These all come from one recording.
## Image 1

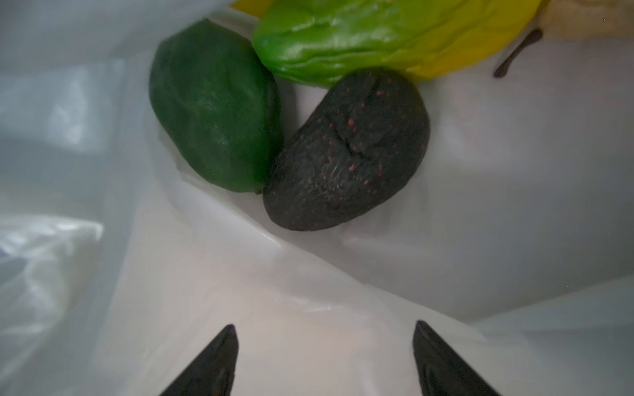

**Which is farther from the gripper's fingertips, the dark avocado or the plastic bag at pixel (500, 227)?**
the plastic bag

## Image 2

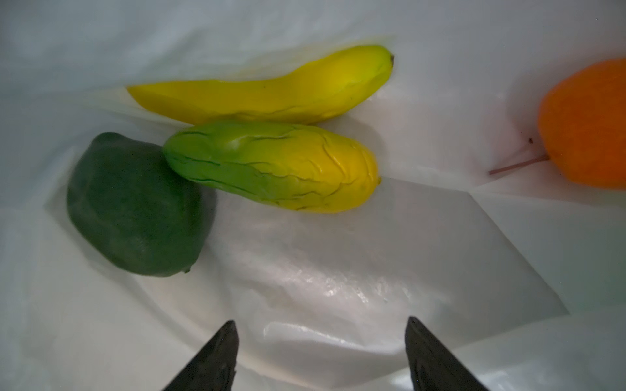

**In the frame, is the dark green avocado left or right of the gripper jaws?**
left

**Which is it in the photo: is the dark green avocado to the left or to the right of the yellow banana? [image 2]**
left

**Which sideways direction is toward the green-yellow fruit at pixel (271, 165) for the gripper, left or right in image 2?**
left

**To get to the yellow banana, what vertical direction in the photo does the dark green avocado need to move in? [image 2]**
up

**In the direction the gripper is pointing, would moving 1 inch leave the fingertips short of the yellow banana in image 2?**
yes

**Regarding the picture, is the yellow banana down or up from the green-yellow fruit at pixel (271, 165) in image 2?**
up

